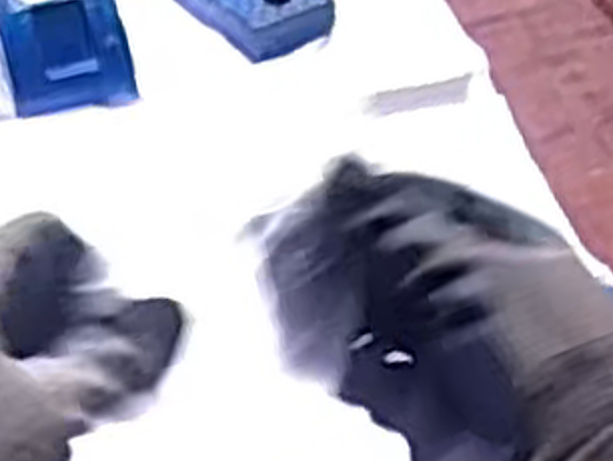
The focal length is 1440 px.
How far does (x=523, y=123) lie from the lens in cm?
71.1

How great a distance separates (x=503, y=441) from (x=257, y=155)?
27.2cm

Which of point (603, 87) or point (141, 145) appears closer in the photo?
point (141, 145)

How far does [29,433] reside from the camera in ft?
1.204

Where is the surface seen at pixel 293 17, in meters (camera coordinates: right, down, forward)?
(-0.006, -0.103, 0.693)

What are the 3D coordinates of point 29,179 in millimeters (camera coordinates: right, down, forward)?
(-120, -22, 618)

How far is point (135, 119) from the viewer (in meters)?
0.655

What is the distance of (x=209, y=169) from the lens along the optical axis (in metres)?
0.636

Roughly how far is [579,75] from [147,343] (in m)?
0.400

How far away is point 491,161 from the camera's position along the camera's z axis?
2.166 ft

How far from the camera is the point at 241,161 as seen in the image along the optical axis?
640mm

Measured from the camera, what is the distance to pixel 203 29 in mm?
698

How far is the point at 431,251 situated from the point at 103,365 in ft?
0.324

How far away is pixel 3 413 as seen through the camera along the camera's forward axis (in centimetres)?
36.2

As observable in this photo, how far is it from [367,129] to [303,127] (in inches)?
1.15

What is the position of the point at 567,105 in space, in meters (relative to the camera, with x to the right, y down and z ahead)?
(0.132, -0.064, 0.733)

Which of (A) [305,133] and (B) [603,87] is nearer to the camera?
(A) [305,133]

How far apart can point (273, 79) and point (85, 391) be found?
31.3 cm

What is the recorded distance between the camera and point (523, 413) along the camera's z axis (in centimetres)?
39.2

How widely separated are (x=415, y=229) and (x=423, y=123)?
24.5cm
